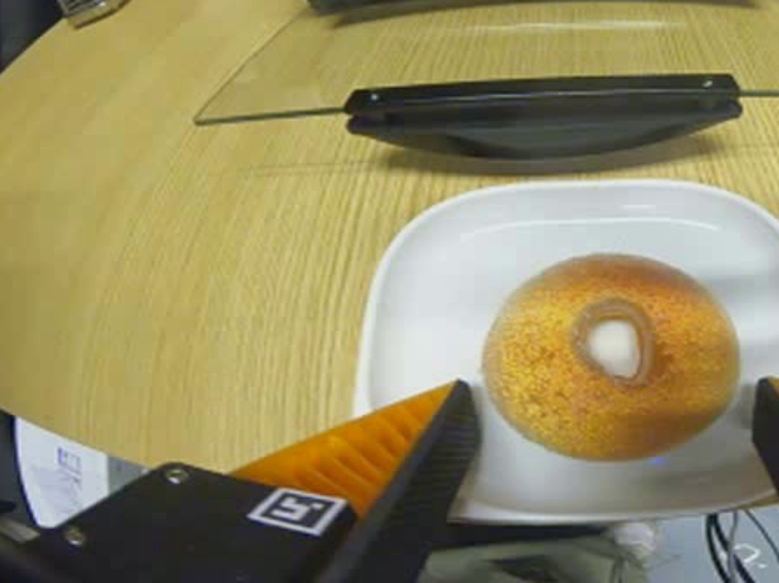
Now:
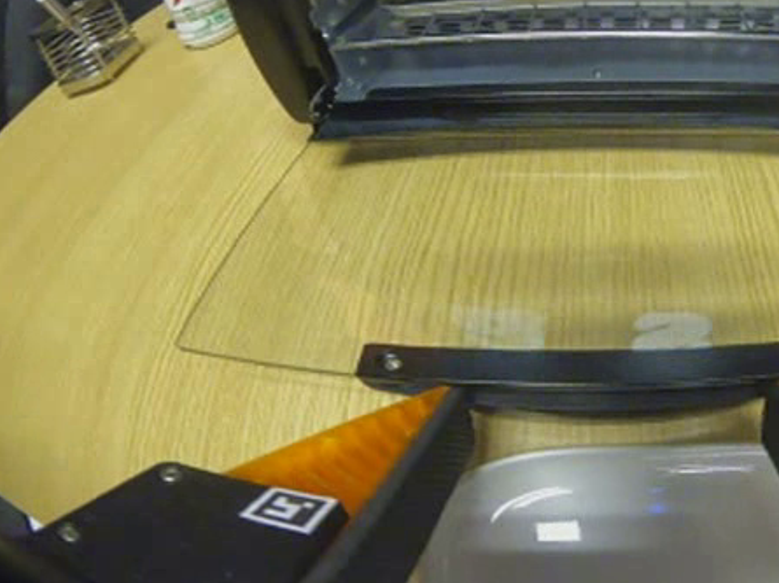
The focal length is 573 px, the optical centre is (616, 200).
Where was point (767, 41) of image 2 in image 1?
out of view
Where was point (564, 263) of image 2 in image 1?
[520, 75]
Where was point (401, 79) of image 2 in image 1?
out of view
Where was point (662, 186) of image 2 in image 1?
[601, 27]
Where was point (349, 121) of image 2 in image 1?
out of view
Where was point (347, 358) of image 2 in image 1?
[342, 150]
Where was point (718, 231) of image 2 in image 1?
[645, 54]
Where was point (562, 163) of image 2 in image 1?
[520, 16]
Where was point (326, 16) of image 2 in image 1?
out of view
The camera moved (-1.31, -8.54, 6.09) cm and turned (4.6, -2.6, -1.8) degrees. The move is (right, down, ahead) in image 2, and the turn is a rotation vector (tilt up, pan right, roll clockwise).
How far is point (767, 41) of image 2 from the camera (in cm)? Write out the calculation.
In image 1: out of view, so can't triangulate
Estimated depth ≈ 27.9 cm
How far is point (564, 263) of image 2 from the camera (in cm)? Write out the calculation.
In image 1: (520, 75)
Lens distortion: too large to triangulate
Estimated depth ≈ 24.6 cm
